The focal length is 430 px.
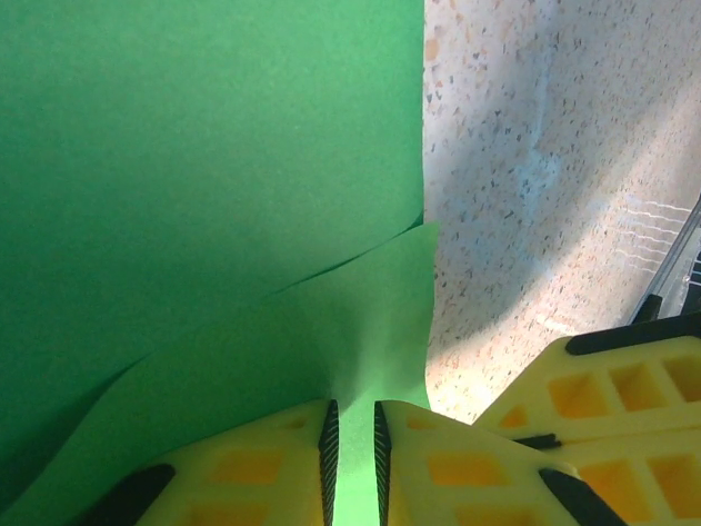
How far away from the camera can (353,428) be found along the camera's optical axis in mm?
102

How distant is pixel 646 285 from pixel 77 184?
1.390 ft

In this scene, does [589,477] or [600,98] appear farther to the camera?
[600,98]

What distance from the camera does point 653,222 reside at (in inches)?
11.95

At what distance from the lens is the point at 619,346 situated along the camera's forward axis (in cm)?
9.8

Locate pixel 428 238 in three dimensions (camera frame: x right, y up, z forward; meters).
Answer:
(0.018, 0.006, 0.100)

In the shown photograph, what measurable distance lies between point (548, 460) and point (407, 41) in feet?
0.241

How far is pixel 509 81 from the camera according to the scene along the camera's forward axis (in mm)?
107

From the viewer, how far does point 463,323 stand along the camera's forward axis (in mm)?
130

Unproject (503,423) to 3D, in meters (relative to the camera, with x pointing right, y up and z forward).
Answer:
(0.033, -0.034, 0.093)

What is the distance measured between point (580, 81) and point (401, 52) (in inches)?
3.62

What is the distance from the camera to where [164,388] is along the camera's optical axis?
63 mm

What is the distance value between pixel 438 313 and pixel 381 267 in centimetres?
3.4

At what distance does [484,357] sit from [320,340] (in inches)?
3.42

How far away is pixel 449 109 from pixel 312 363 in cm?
6.0

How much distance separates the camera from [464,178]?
0.106 meters

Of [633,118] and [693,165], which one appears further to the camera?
[693,165]

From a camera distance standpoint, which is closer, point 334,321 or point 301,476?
point 301,476

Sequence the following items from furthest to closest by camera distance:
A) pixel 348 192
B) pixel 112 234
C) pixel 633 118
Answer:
pixel 633 118 → pixel 348 192 → pixel 112 234

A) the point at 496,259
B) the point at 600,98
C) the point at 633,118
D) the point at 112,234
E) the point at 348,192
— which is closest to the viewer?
the point at 112,234

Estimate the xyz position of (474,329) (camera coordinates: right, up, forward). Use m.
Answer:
(0.039, -0.021, 0.137)

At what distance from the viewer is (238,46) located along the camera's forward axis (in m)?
0.056

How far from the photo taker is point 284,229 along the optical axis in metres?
0.070
